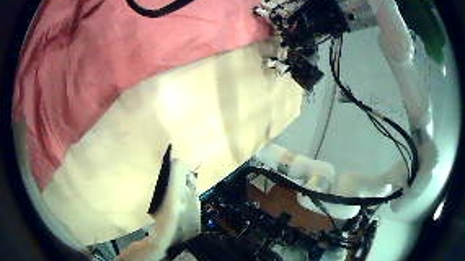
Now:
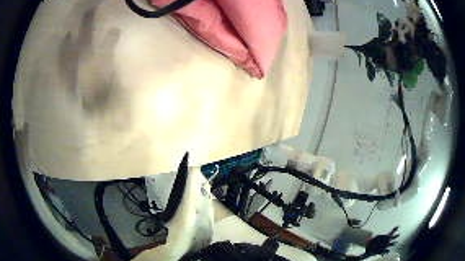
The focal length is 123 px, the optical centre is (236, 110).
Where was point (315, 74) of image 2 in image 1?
hidden
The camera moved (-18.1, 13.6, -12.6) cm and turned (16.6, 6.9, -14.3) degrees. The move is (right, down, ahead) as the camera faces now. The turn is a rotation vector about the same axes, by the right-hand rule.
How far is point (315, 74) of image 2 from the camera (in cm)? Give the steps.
In image 1: hidden, so can't triangulate
Estimated depth ≈ 110.4 cm
